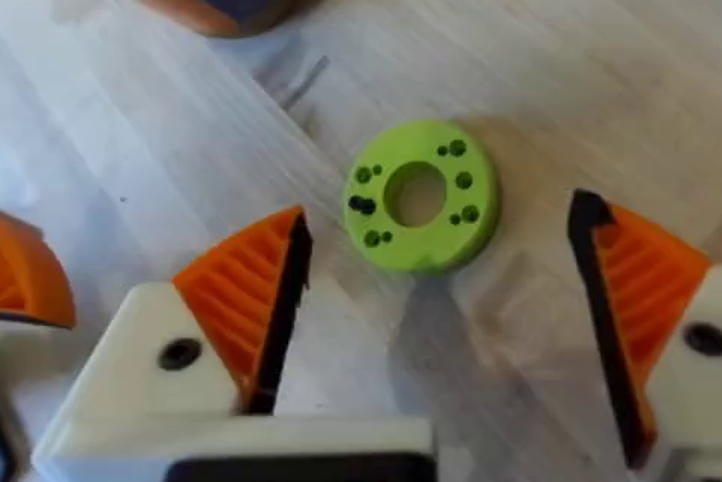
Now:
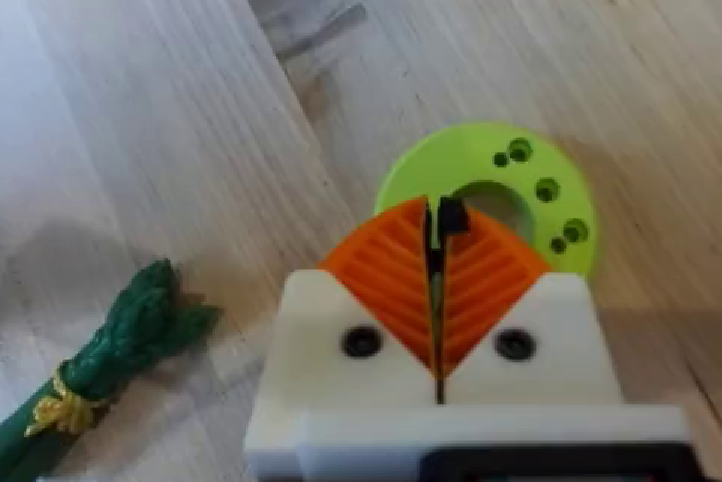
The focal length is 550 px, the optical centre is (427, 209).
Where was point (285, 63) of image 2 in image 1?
[289, 110]
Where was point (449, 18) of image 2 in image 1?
[381, 41]
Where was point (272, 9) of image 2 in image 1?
[273, 81]
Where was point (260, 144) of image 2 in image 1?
[286, 165]
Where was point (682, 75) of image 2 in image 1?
[548, 14]
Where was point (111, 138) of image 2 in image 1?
[201, 194]
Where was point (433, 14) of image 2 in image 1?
[370, 43]
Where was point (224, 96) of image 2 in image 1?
[257, 144]
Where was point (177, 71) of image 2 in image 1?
[227, 140]
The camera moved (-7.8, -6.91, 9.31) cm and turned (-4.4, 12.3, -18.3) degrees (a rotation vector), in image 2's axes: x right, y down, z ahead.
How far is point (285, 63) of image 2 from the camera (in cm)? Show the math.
In image 1: (289, 110)
Lens distortion: small
With the camera's turn undone = (289, 110) rotated by (4.4, -12.3, 18.3) degrees = (202, -5)
Disparity in x = 202 - 285 = -83 px
Pixels from centre = 202 - 427 = -225 px
Depth = (focal length * move right - pixels from centre * move ahead) / disparity = (550 * (-7.8) - (-225) * 9.31) / (-83) = (-4290 - (-2094.75)) / (-83) = -2195.25 / (-83) = 26.4 cm
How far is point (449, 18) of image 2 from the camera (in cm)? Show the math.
In image 1: (381, 41)
Lens distortion: small
With the camera's turn undone = (381, 41) rotated by (4.4, -12.3, 18.3) degrees = (324, -38)
Disparity in x = 324 - 449 = -125 px
Pixels from centre = 324 - 427 = -103 px
Depth = (focal length * move right - pixels from centre * move ahead) / disparity = (550 * (-7.8) - (-103) * 9.31) / (-125) = (-4290 - (-958.93)) / (-125) = -3331.07 / (-125) = 26.6 cm
